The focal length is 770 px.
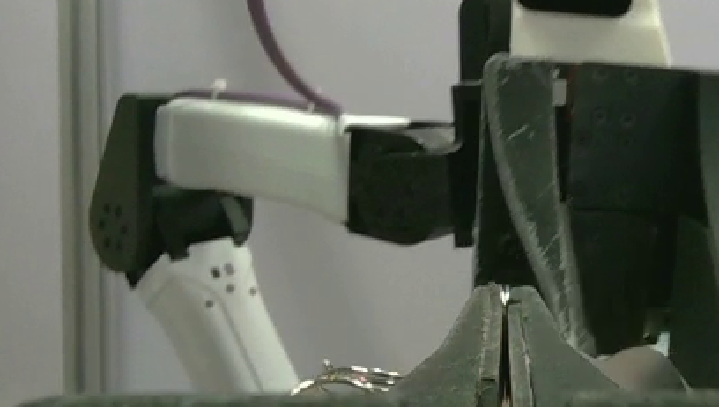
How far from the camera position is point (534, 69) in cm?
23.6

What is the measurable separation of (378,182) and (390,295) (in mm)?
416

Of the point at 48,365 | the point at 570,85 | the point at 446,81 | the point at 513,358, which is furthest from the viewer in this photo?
the point at 48,365

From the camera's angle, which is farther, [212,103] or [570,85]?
[212,103]

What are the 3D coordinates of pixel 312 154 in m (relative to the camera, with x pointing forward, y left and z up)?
(0.434, 0.024, 0.027)

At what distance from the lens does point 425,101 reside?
0.752 metres

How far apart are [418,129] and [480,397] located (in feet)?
1.050

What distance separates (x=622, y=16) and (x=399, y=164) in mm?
146

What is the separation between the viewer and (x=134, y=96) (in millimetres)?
521

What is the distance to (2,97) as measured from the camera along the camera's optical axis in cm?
90.7

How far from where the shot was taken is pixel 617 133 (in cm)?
24.5

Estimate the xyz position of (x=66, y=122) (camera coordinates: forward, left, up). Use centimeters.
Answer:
(76.1, 26.2, 7.6)

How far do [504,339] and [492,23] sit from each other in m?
0.250

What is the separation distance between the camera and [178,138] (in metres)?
0.517

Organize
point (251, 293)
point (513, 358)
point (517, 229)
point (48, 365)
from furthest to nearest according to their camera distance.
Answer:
point (48, 365) > point (251, 293) > point (517, 229) > point (513, 358)

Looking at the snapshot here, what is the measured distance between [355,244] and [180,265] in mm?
268

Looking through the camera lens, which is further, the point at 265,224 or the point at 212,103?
the point at 265,224

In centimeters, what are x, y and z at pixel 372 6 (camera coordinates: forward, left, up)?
(74.1, -1.3, 19.1)

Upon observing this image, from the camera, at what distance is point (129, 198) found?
1.770 feet

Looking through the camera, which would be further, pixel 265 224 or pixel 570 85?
pixel 265 224

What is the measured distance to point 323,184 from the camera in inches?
16.85

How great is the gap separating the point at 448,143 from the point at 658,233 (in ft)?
0.481

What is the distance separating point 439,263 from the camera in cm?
78.0
